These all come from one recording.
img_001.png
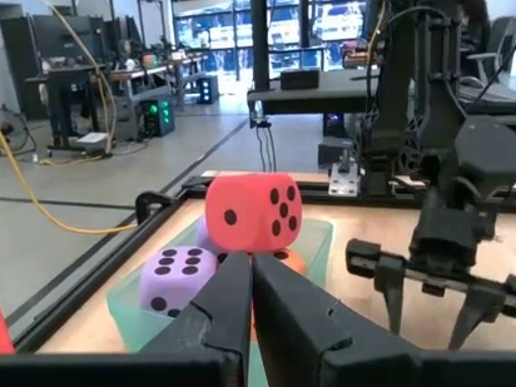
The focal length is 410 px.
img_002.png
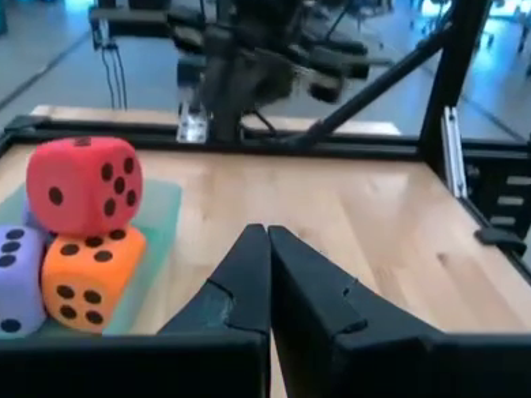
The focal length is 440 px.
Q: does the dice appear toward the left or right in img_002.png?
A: left
